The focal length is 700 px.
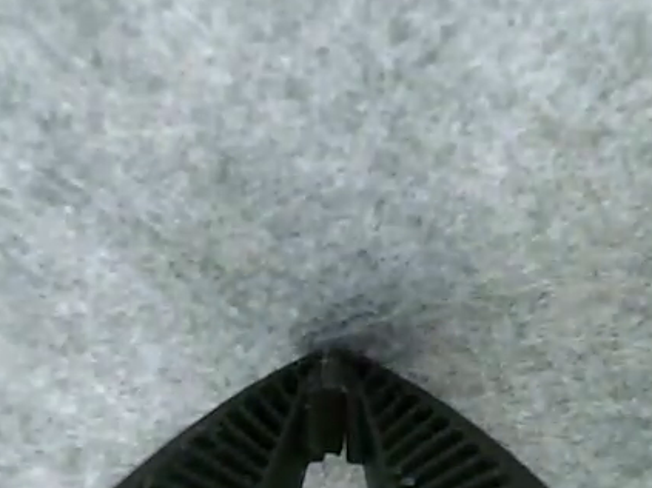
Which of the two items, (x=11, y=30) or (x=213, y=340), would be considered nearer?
(x=11, y=30)

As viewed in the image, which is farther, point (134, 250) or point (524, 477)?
point (134, 250)

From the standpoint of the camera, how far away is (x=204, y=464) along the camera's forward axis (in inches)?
3.71

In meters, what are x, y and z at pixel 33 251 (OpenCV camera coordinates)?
(-0.044, 0.001, 0.109)

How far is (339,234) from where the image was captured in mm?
109

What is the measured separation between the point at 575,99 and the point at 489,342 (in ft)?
0.139

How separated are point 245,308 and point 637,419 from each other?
71 millimetres

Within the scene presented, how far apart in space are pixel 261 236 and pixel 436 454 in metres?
0.041

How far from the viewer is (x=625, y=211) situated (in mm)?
107

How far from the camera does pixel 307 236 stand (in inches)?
4.29

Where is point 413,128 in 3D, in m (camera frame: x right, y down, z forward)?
(0.013, -0.017, 0.102)

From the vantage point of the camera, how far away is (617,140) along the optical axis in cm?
10.2

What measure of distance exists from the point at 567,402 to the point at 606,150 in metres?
0.046

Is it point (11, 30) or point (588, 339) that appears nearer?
point (11, 30)

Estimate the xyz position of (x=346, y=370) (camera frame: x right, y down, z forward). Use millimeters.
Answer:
(3, 20, 113)

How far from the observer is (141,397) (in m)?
0.121

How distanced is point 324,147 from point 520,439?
64mm

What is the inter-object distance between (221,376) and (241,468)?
0.027 m

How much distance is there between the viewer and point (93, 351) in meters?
0.117

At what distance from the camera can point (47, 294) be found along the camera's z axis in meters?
0.113

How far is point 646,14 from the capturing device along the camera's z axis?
94 millimetres
